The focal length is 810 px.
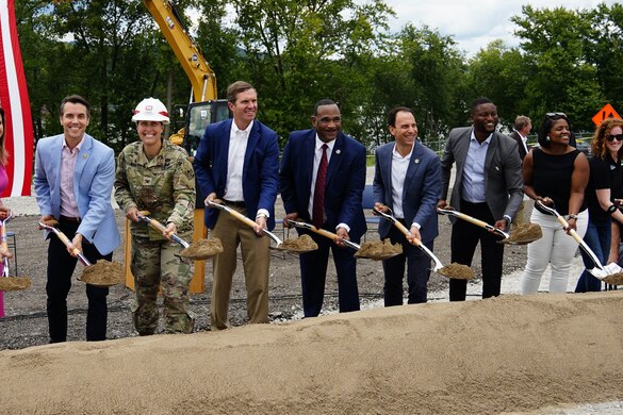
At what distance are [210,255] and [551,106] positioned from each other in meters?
54.3

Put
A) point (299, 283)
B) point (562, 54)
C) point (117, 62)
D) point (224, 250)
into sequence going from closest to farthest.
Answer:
1. point (224, 250)
2. point (299, 283)
3. point (117, 62)
4. point (562, 54)

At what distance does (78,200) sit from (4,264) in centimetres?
61

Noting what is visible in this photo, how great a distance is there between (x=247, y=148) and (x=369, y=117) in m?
52.7

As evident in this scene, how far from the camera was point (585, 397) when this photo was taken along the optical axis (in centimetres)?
476

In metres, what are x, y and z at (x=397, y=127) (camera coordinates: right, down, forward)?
(0.60, -0.57, 5.84)

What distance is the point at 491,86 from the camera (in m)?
62.8

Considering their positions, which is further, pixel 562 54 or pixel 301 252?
pixel 562 54

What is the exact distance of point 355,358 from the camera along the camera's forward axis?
4.48m

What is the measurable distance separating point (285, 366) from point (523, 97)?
192 ft

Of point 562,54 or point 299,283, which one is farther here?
point 562,54

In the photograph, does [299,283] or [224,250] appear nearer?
[224,250]

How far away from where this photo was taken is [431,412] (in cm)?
437

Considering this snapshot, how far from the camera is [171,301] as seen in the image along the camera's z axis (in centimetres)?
501

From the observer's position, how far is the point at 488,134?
602cm

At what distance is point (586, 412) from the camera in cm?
455

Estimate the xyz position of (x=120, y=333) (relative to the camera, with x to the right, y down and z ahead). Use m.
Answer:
(-1.53, 1.01, 6.38)

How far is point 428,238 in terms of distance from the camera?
19.5ft

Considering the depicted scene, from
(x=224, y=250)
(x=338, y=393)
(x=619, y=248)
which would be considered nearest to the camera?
(x=338, y=393)

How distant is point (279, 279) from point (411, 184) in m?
3.56

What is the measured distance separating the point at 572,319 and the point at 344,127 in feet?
122

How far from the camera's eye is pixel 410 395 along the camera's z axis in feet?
14.5

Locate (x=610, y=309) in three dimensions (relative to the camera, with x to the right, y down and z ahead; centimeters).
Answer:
(192, 66, 539)
